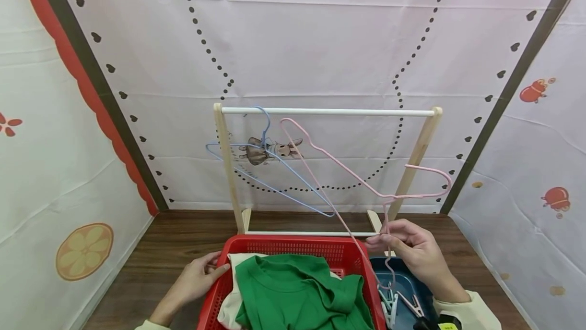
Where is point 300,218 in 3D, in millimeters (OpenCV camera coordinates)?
(23, 189, 741)

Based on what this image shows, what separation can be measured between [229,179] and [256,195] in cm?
21.3

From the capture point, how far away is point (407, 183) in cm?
56.1

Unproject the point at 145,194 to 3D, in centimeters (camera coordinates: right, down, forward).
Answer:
(-44.4, 10.0, 72.5)

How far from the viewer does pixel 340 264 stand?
612 millimetres

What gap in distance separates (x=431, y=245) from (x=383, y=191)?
0.40 m

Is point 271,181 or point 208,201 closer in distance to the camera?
point 271,181

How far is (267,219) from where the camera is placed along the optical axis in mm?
755

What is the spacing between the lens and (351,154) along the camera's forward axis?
66.9cm

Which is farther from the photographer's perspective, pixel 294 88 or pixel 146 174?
pixel 146 174

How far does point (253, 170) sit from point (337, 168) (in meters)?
0.25

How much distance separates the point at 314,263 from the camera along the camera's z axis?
23.45 inches

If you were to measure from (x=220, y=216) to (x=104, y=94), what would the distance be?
0.48m

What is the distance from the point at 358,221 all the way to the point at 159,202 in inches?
25.58

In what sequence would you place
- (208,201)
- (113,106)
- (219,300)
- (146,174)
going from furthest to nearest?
(208,201) > (146,174) > (113,106) > (219,300)

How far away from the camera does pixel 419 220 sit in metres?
0.78

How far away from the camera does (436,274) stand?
332mm

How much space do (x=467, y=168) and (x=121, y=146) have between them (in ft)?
3.11

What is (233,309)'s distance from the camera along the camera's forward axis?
495mm

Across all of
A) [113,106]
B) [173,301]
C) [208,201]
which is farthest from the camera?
[208,201]

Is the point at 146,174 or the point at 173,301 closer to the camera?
the point at 173,301

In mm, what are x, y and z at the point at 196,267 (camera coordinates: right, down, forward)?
(-193, 228, 478)

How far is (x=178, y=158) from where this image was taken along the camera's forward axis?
670 millimetres
